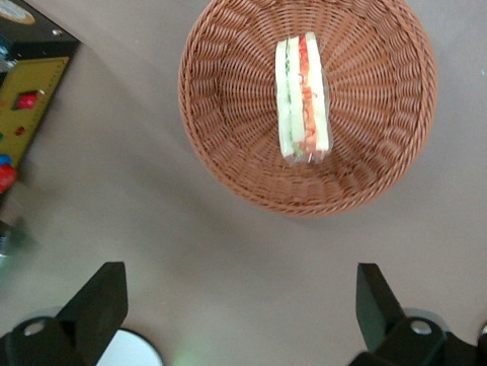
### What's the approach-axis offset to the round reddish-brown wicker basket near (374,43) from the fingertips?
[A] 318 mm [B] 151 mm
A

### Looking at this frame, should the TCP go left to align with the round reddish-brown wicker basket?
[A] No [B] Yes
A

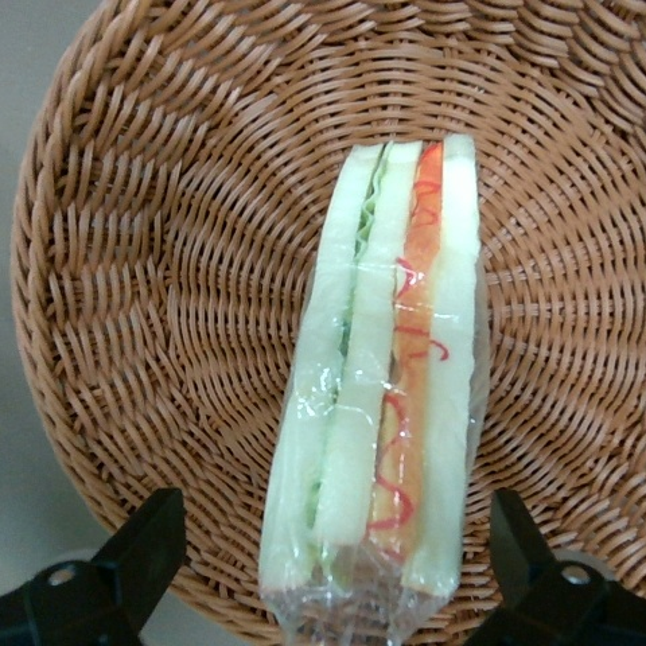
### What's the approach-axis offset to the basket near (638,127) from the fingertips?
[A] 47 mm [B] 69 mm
A

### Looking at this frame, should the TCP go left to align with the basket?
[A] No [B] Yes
A

